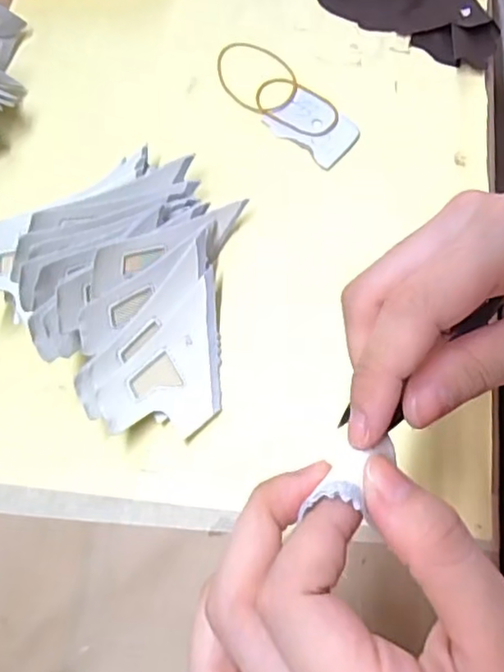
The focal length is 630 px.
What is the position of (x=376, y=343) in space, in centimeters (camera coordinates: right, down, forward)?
(3.6, 0.2, 18.0)

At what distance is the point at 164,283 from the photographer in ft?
1.060

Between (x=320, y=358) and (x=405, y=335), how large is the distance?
15.8 centimetres

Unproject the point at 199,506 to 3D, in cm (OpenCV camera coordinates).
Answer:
(-2.3, 7.6, 31.0)

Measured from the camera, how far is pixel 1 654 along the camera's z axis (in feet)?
0.986

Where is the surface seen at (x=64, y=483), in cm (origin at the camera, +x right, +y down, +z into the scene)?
(-8.6, 6.6, 31.8)

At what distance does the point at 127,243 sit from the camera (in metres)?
0.315

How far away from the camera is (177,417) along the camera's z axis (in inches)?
12.55

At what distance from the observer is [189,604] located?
11.81 inches

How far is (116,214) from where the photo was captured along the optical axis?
0.328m

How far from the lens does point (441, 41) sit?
14.54 inches

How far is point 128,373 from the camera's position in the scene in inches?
12.32

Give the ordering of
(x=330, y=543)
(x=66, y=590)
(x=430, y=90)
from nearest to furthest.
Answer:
(x=330, y=543) → (x=66, y=590) → (x=430, y=90)

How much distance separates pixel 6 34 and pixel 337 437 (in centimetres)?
31.9

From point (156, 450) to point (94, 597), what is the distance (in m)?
0.064

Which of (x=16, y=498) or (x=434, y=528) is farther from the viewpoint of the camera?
(x=16, y=498)

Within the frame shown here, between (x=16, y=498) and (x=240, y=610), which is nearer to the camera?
(x=240, y=610)

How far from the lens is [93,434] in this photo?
32.2 centimetres

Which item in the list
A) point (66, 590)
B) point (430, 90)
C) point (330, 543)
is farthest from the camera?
point (430, 90)

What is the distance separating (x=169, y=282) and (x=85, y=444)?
8.6 cm

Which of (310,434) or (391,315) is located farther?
(310,434)

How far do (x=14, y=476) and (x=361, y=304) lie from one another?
0.201m

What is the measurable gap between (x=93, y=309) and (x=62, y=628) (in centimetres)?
13.6
